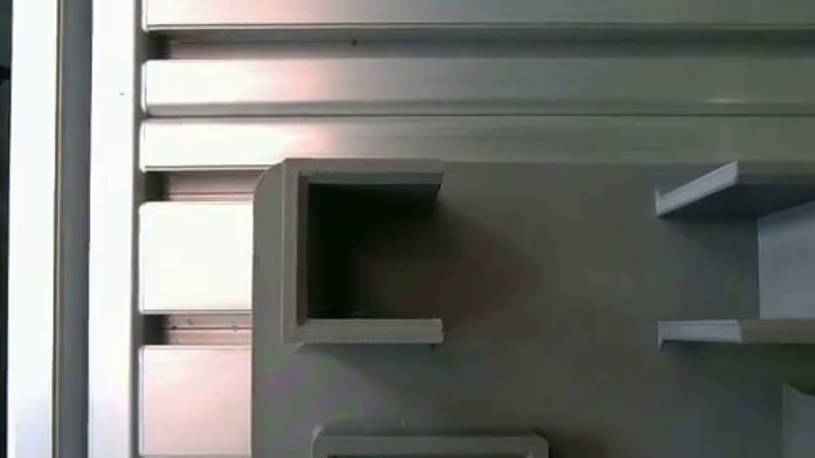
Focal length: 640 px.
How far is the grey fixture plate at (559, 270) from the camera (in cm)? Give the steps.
Physical size ≈ 14.0 cm
Opposite edges: (253, 421), (779, 411)
Apparent size = √((779 − 253)² + (421 − 411)²) = 526 px
Depth = focal length × physical size ÷ apparent size = 640 × 14.0 ÷ 526 = 17.0 cm
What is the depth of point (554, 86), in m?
0.178
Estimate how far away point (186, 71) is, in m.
0.179
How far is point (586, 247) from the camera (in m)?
0.170
